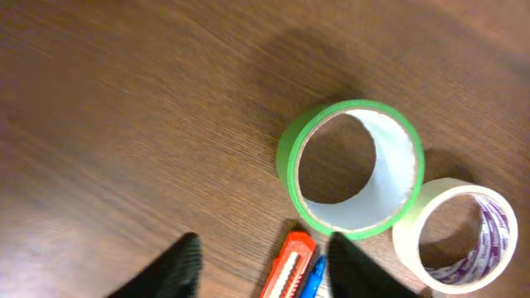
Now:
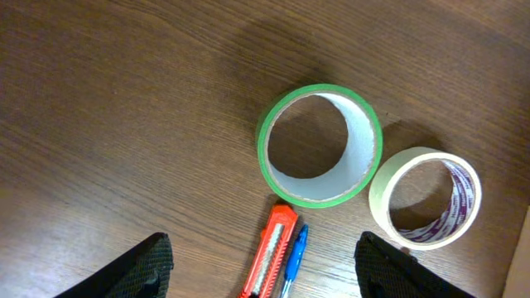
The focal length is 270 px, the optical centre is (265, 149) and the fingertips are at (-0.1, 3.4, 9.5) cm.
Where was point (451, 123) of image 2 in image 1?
[484, 155]
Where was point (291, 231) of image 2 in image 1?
[308, 262]
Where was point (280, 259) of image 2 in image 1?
[292, 294]
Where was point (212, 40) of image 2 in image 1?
[240, 44]
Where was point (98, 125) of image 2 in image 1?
[102, 126]
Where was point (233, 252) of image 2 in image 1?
[238, 283]
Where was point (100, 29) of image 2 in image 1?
[118, 21]
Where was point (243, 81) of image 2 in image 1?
[268, 91]
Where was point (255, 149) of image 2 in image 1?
[276, 167]
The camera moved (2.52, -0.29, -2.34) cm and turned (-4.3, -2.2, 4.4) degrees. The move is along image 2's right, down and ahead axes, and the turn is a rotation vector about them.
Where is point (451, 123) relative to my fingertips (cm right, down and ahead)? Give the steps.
In image 1: (484, 155)
Lens distortion: small
With the camera's turn undone = (484, 155) rotated by (4.3, 2.2, -4.4) degrees = (502, 117)
Disparity in x = 502 − 451 = 51 px
Pixels from centre = 502 − 265 = 237 px
Depth = (focal length × move right − pixels from centre × move ahead) / disparity = (270 × 2.52 − 237 × (-2.34)) / 51 = (680.4 − (-554.58)) / 51 = 1234.98 / 51 = 24.2 cm
Right of the camera ≈ 16.9 cm
Down from the camera ≈ -2.4 cm
From the fingertips = (right, down, depth) − fingertips = (16.9, -2.4, 24.2) − (-0.1, 3.4, 9.5) = (17.0, -5.8, 14.7) cm
Would closing now pinch that exact spot? no
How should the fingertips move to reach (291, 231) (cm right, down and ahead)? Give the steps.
In image 1: (308, 262)
Lens distortion: small
With the camera's turn undone = (308, 262) rotated by (4.3, 2.2, -4.4) degrees = (325, 236)
Disparity in x = 325 − 291 = 34 px
Pixels from centre = 325 − 265 = 60 px
Depth = (focal length × move right − pixels from centre × move ahead) / disparity = (270 × 2.52 − 60 × (-2.34)) / 34 = (680.4 − (-140.4)) / 34 = 820.8 / 34 = 24.1 cm
Right of the camera = (x − centre x) × depth / focal length = (291 − 265) × 24.1 / 270 = 2.3 cm
Down from the camera = (y − centre y) × depth / focal length = (231 − 149) × 24.1 / 270 = 7.3 cm
From the fingertips = (right, down, depth) − fingertips = (2.3, 7.3, 24.1) − (-0.1, 3.4, 9.5) = (2.4, 3.9, 14.6) cm
Would closing now pinch that exact spot? no
